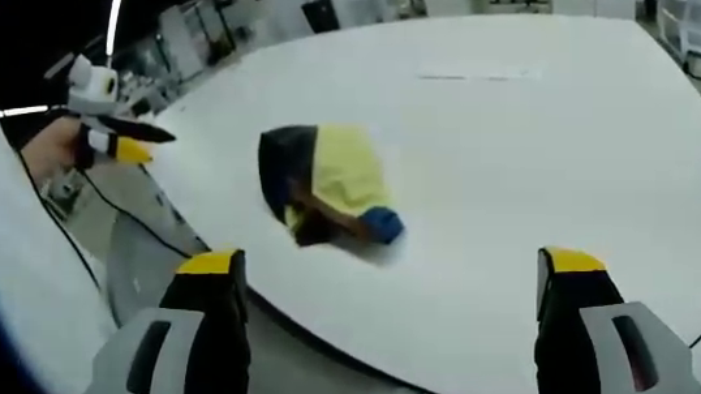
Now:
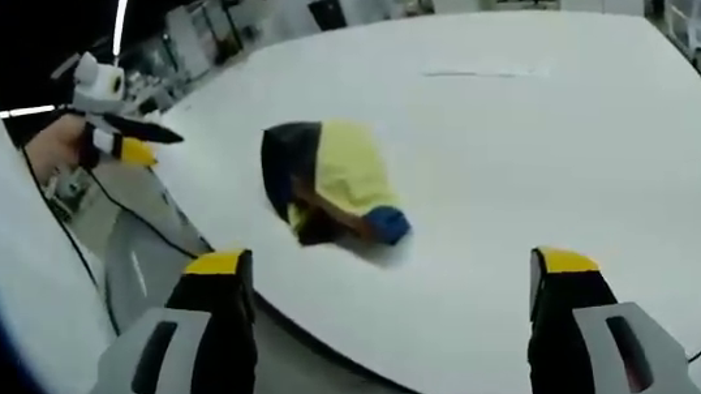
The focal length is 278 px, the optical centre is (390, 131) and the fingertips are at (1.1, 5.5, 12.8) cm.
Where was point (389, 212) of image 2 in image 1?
[383, 213]
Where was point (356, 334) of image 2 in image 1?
[353, 330]
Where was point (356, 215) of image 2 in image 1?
[352, 216]
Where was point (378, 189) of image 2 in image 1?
[373, 190]
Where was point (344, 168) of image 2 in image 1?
[340, 170]
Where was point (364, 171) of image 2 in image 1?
[359, 172]
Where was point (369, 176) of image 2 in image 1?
[364, 177]
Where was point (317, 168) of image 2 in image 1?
[314, 171]
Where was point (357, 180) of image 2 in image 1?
[353, 181]
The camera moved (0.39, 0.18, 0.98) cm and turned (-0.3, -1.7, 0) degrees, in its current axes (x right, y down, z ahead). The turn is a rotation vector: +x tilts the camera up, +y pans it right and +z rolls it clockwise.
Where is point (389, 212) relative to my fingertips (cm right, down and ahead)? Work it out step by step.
In image 1: (383, 213)
Lens distortion: small
With the camera's turn undone = (383, 213) rotated by (0.3, 1.7, 0) degrees = (391, 211)
Shift in x = 391 - 389 = 2 px, too small to triangulate
Depth ~ 30.2 cm
Right of the camera ~ -0.1 cm
Down from the camera ~ 9.1 cm
Offset = (right, down, depth) - fingertips = (-0.1, 9.1, 30.2) - (1.1, 5.5, 12.8) = (-1.2, 3.6, 17.4) cm
If I closed now, would that point be between the fingertips? no
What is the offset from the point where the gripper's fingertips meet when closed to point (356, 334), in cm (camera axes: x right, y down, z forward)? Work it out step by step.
In image 1: (353, 330)
Lens distortion: too large to triangulate
Depth ~ 21.7 cm
Right of the camera ~ -3.3 cm
Down from the camera ~ 19.9 cm
Offset = (right, down, depth) - fingertips = (-3.3, 19.9, 21.7) - (1.1, 5.5, 12.8) = (-4.4, 14.4, 8.9) cm
If I closed now, would that point be between the fingertips? no
